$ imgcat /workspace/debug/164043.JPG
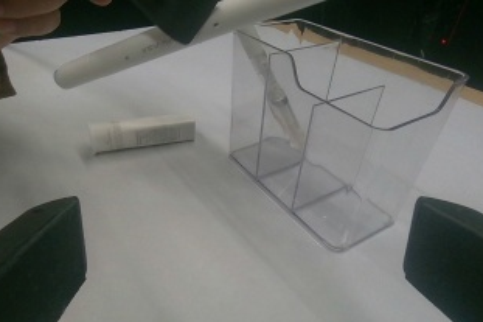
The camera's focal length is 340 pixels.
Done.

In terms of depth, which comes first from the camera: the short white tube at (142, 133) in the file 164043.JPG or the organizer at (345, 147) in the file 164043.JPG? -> The organizer.
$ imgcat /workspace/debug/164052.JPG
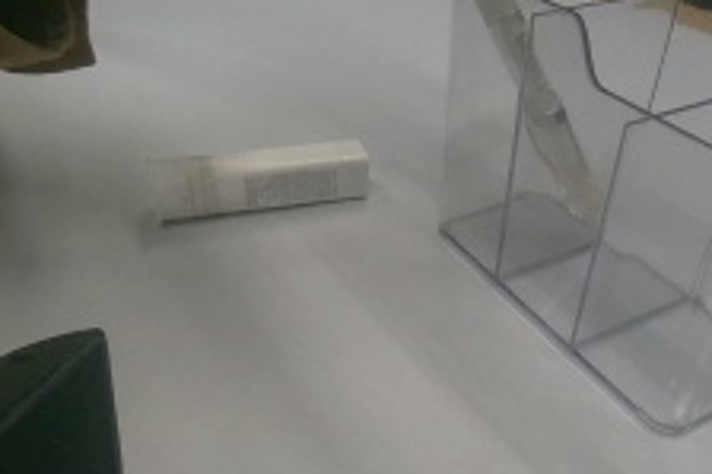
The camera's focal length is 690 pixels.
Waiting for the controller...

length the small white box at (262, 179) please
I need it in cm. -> About 8.7 cm.
